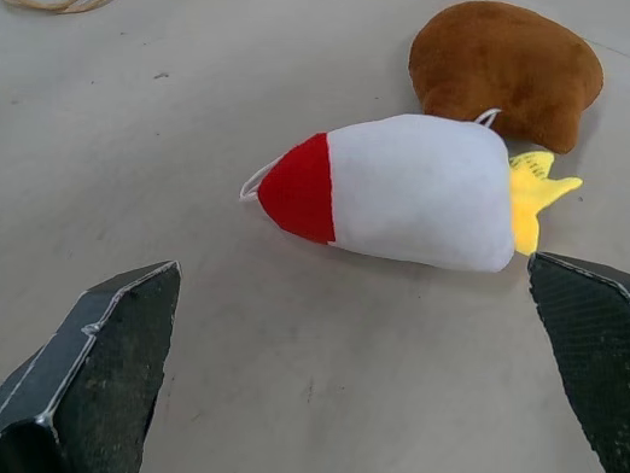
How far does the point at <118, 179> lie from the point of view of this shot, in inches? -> 8.9 inches.
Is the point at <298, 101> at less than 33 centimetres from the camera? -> Yes.
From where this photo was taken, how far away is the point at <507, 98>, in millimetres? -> Estimated at 228 millimetres.
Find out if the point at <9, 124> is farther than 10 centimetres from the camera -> Yes.
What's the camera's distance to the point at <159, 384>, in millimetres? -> I'd estimate 89 millimetres.
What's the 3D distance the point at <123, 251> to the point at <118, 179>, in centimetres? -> roughly 4.3 centimetres
